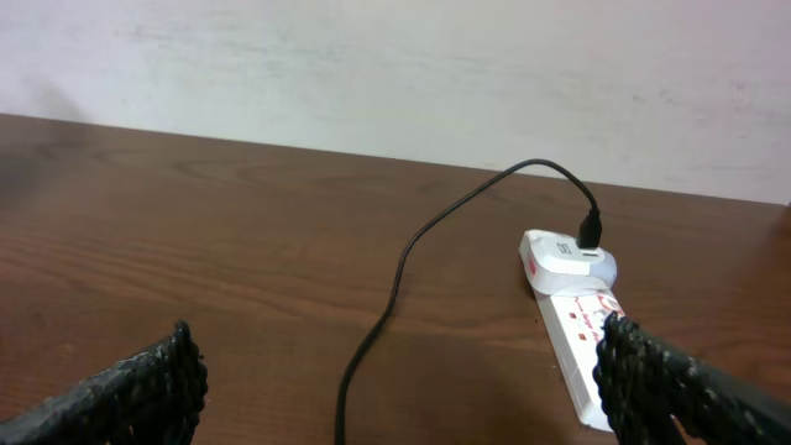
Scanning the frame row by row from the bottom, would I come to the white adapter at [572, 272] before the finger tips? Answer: no
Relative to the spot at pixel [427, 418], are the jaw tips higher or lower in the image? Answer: higher
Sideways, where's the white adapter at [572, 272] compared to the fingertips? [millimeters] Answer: right: 146 mm
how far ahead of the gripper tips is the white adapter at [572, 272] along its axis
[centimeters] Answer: 20.9 cm
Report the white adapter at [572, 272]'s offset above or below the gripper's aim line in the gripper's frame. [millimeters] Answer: down: 103 mm
